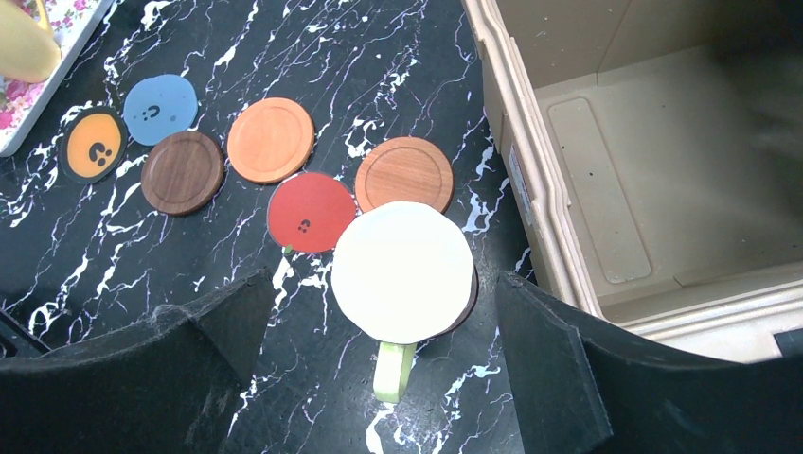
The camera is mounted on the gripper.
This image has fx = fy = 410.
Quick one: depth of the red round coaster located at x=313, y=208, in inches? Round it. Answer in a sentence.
Seen from the camera, the red round coaster located at x=313, y=208 lies at a depth of 15 in.

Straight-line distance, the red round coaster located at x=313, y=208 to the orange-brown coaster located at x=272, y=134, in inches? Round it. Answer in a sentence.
The direct distance between the red round coaster located at x=313, y=208 and the orange-brown coaster located at x=272, y=134 works out to 4 in.

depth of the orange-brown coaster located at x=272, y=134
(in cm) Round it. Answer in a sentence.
The orange-brown coaster located at x=272, y=134 sits 40 cm from the camera.

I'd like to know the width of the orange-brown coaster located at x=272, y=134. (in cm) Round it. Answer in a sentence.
Side to side, the width of the orange-brown coaster located at x=272, y=134 is about 9 cm.

